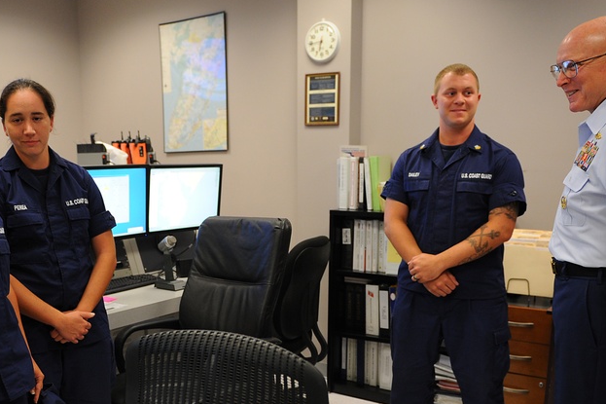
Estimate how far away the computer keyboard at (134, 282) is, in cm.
328.5
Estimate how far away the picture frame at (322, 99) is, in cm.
392.6
